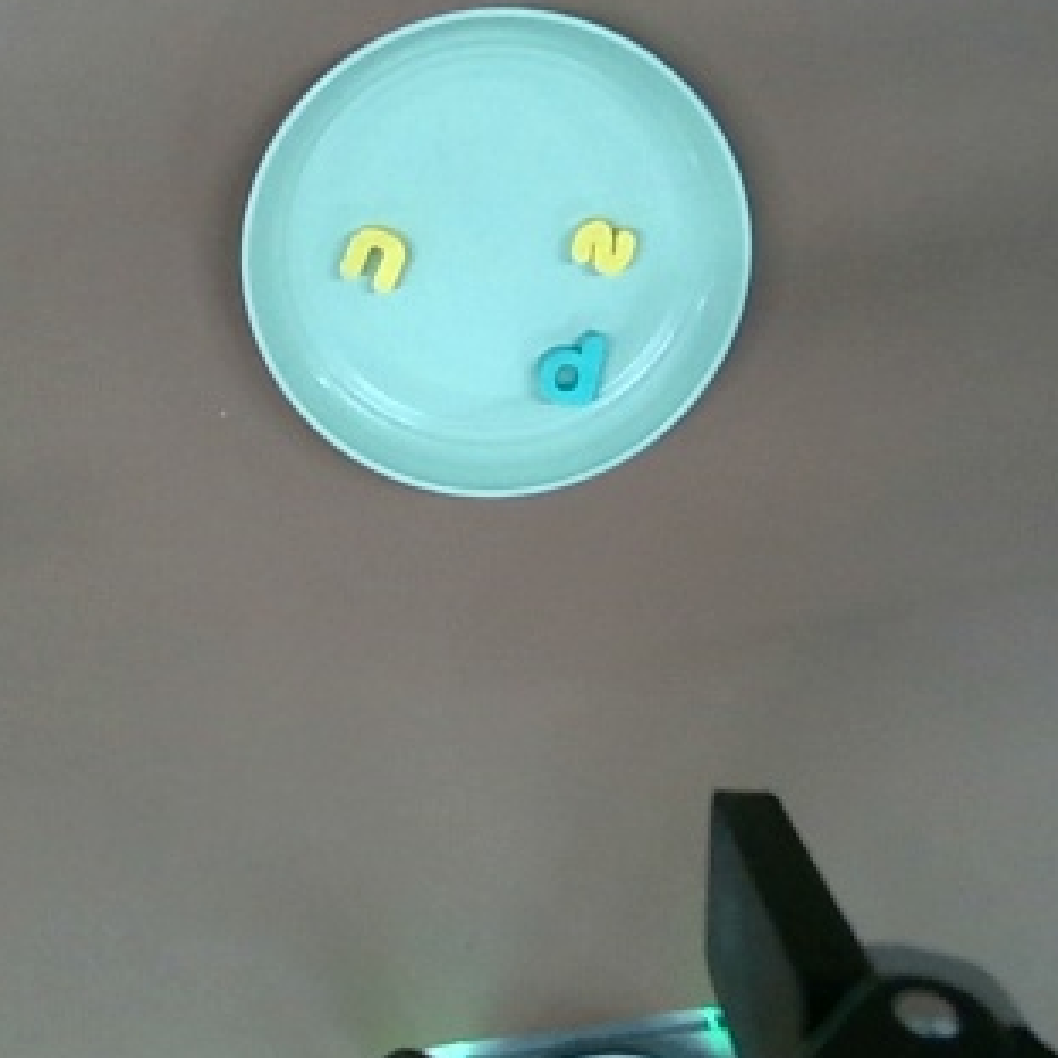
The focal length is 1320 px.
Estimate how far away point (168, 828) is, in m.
0.633
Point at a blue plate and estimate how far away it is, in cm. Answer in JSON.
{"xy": [494, 233], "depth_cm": 52.9}
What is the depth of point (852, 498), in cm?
57.6
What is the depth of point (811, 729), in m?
0.617
